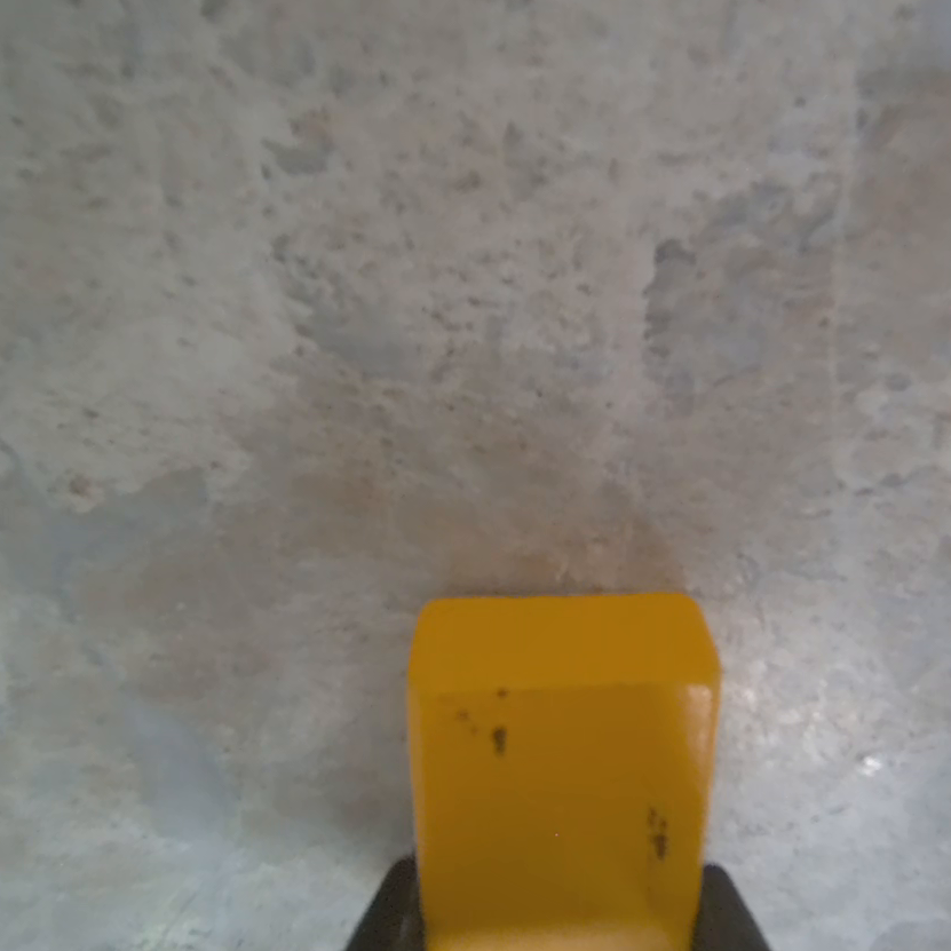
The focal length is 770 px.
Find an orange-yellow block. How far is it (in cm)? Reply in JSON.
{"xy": [559, 689], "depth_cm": 6.8}
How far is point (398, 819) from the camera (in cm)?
9.3
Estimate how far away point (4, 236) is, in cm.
6.9
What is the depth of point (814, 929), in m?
0.102
